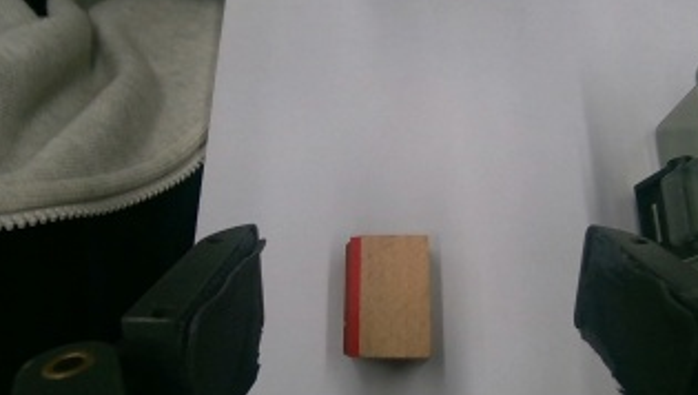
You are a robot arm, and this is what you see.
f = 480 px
depth reading for the surface at column 329, row 329: 0.150 meters
Distance (the grey zipped garment at column 45, row 92, the small tan block at column 388, row 296): 0.165 meters
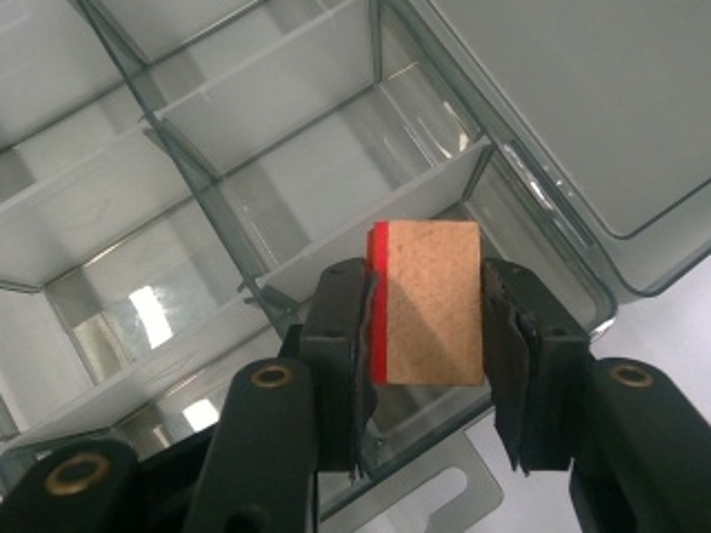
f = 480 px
depth reading for the surface at column 287, row 298: 0.125 meters
Distance (the open box at column 189, row 167, the small block at column 425, row 303): 0.074 meters
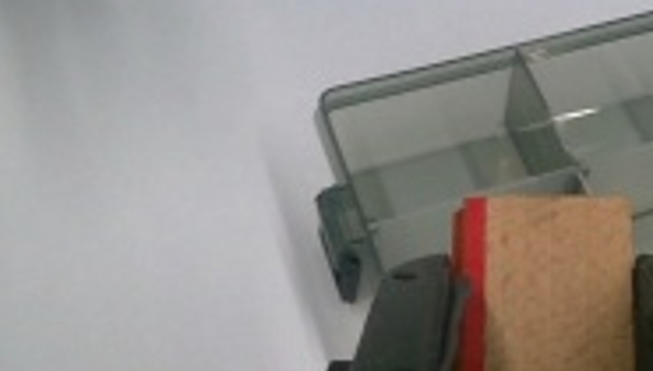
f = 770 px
depth reading for the small tan block at column 552, row 358: 0.083 meters
Distance (the small tan block at column 552, row 358, the surface at column 181, row 19): 0.260 meters
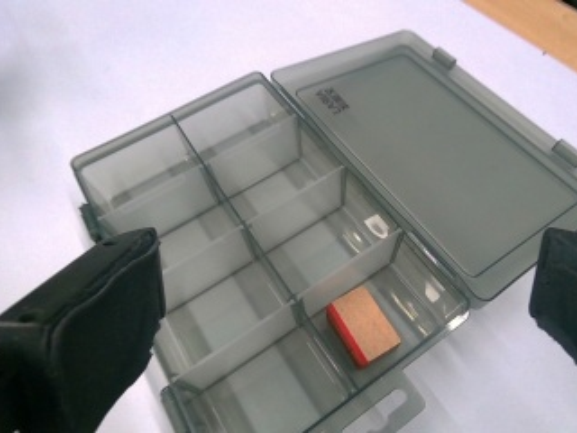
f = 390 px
depth reading for the open organizer box at column 293, row 244: 0.238 meters
Distance (the surface at column 199, row 396, the surface at column 325, row 350): 0.067 meters
